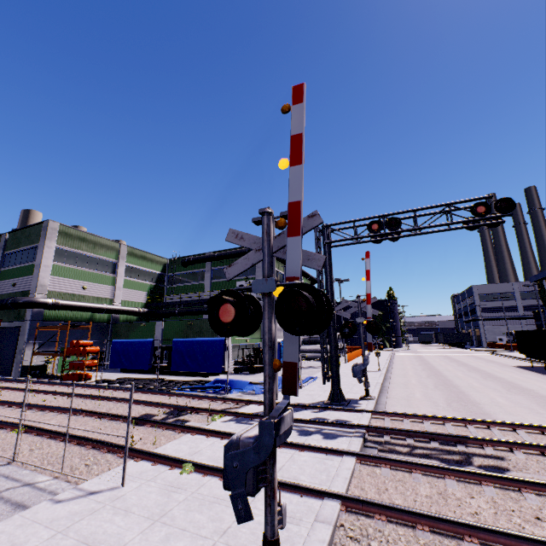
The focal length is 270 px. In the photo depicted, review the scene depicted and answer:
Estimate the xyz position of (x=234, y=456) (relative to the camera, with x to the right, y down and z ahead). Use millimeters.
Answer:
(-527, 2496, 3707)

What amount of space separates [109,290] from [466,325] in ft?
295

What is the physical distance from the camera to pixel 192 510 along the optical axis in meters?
4.96

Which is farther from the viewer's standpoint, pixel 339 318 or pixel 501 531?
pixel 339 318

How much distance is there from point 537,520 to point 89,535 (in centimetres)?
755

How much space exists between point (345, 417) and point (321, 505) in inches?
233

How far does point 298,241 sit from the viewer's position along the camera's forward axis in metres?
4.35

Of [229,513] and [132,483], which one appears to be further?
[132,483]

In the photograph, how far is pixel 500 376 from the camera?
2156 centimetres

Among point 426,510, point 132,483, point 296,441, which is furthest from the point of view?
point 296,441

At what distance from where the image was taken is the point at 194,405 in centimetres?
1292

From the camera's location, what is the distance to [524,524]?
466cm

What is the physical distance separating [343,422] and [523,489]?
475 centimetres

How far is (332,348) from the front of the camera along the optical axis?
13156 millimetres

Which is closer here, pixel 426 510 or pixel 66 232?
pixel 426 510

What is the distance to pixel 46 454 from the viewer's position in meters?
7.61

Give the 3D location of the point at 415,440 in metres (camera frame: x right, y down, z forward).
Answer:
(4.39, 5.18, 8.44)

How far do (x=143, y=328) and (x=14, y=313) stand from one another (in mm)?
11894

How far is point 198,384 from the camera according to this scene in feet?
58.1

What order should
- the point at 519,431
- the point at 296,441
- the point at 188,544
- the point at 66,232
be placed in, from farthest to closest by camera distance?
the point at 66,232, the point at 519,431, the point at 296,441, the point at 188,544

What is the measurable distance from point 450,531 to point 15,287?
3743 centimetres

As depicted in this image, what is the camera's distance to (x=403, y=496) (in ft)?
17.9

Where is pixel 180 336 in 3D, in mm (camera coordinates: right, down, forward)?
(-9499, 6522, 28016)
